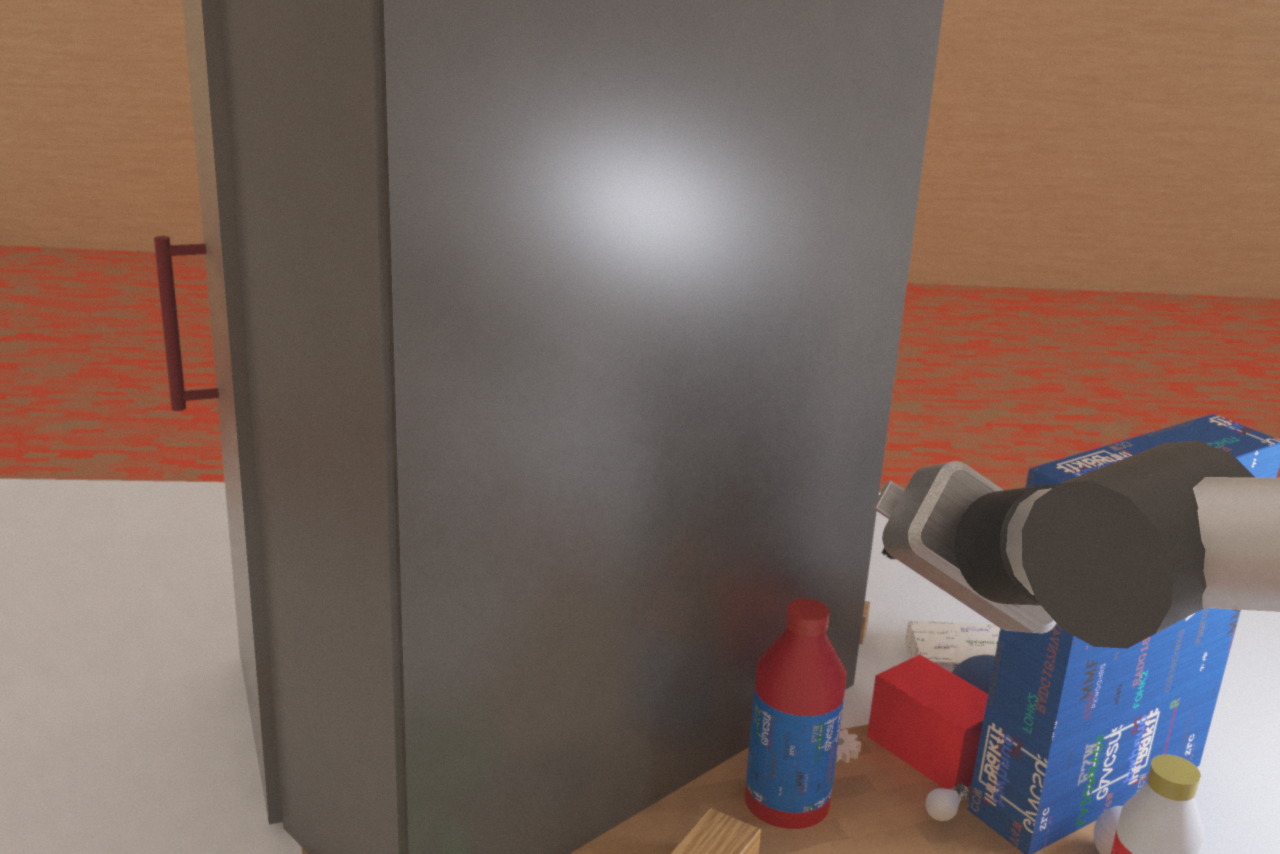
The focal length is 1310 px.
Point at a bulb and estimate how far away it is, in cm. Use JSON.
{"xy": [945, 802], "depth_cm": 97.4}
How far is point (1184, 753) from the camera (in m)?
1.038
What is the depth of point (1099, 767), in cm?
96.6
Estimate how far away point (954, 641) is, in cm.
117.1
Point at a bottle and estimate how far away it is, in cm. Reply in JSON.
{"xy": [796, 722], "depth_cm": 93.3}
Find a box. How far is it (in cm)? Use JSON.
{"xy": [928, 720], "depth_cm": 101.8}
